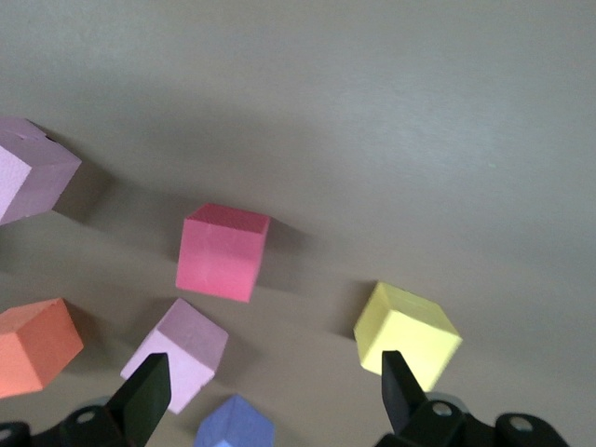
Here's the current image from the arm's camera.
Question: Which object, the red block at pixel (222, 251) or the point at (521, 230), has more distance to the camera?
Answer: That would be the point at (521, 230).

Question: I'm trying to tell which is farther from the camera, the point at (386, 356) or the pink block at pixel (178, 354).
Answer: Looks like the pink block at pixel (178, 354).

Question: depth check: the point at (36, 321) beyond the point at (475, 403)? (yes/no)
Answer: No.

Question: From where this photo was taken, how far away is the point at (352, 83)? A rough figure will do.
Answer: It's 296mm away.

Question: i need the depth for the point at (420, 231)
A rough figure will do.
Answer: Estimated at 328mm.

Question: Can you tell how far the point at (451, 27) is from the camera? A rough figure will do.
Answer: Somewhere near 283mm.

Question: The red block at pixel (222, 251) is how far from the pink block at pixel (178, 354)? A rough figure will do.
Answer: roughly 103mm

